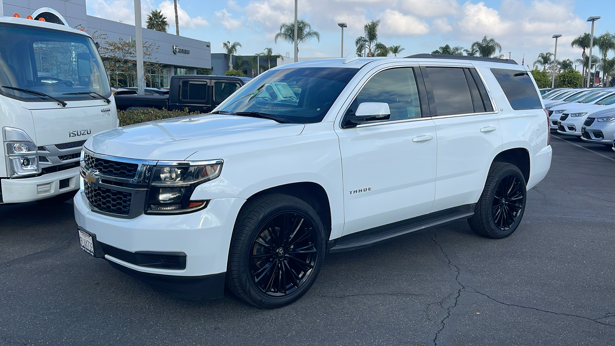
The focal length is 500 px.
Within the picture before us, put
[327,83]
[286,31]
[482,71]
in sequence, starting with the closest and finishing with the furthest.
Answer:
[327,83], [482,71], [286,31]

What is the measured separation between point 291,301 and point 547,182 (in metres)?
6.93

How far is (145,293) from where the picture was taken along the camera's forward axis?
4027 mm

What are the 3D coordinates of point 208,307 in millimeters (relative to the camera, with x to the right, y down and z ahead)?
(-749, 1023, 3807)

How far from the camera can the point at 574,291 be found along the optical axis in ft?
13.6

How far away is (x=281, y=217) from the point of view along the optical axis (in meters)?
3.67

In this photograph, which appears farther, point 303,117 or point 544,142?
point 544,142

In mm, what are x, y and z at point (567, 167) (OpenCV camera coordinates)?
(5614, -121, 10836)

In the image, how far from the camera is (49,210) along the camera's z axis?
6.71 m

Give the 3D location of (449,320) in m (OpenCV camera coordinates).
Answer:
(1.03, 1.06, 3.62)

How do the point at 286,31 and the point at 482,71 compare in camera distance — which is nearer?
the point at 482,71

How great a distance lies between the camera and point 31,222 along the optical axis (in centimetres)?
612

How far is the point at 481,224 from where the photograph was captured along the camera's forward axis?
17.4 feet

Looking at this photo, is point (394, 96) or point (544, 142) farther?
point (544, 142)

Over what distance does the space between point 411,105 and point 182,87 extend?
26.3 feet

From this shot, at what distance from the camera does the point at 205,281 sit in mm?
3336

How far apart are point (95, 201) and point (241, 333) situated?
1.44m

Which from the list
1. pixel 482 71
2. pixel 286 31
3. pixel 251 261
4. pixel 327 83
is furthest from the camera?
pixel 286 31

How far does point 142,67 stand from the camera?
1373 cm

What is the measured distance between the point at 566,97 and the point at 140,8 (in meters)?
17.7

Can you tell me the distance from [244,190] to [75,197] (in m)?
1.66

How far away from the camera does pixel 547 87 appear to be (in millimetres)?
53688

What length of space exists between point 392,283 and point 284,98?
1893mm
